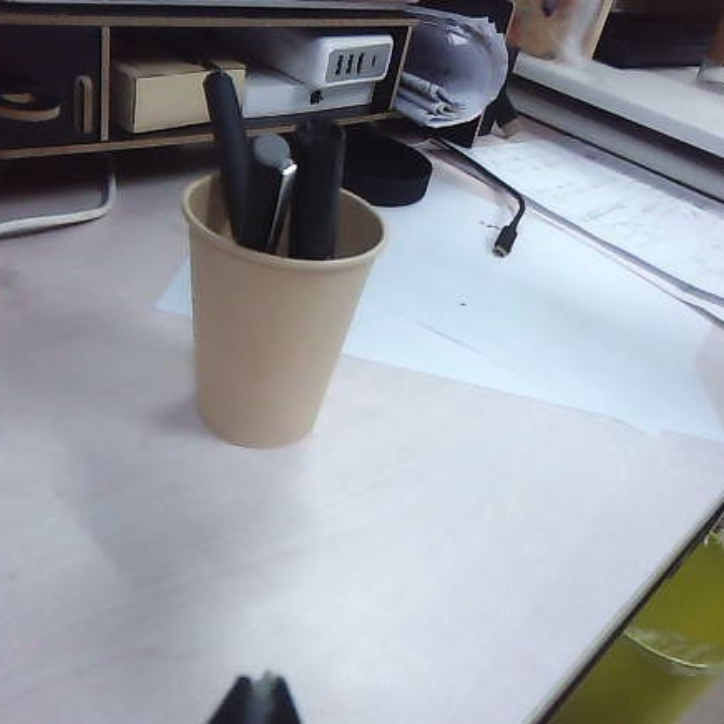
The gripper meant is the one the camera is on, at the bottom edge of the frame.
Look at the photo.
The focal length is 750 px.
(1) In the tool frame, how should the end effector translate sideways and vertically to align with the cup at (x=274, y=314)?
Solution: left by 15 mm / down by 22 mm
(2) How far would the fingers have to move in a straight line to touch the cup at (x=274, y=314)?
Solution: 183 mm
